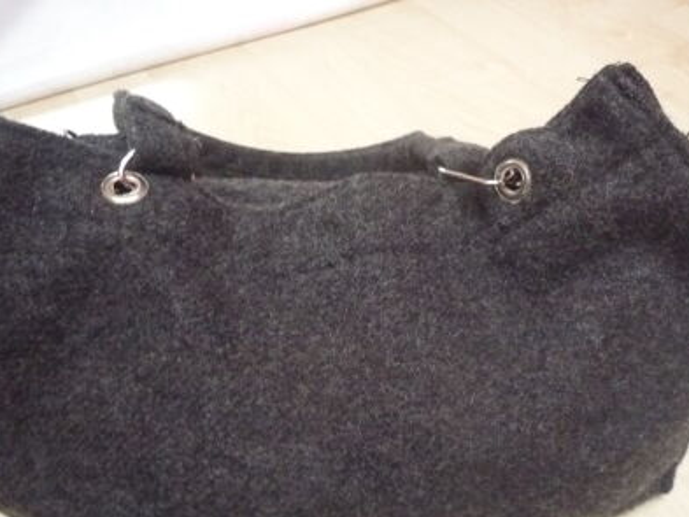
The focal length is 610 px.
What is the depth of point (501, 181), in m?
0.29
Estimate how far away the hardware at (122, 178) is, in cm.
28.8
